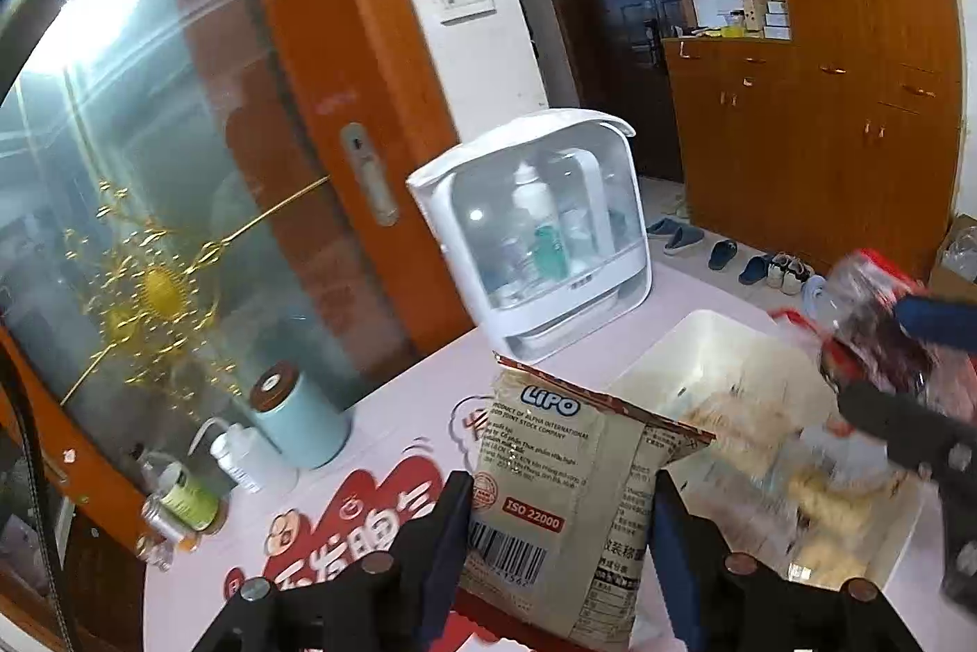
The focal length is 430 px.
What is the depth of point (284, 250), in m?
0.505
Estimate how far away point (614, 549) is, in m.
0.102
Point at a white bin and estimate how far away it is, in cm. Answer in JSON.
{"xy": [702, 335], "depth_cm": 47.1}
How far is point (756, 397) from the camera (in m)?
0.408
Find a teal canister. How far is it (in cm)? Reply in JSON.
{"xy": [299, 418], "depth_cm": 50.2}
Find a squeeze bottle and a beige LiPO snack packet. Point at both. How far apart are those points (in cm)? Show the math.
Squeeze bottle: at (240, 460), depth ≈ 46.9 cm
Beige LiPO snack packet: at (570, 488), depth ≈ 10.9 cm
Offset across the image ≈ 44.6 cm
Depth offset = 46.9 - 10.9 = 36.0 cm
Distance = √(offset across the image² + depth offset²) = √(44.6² + 36.0²) = 57.3 cm
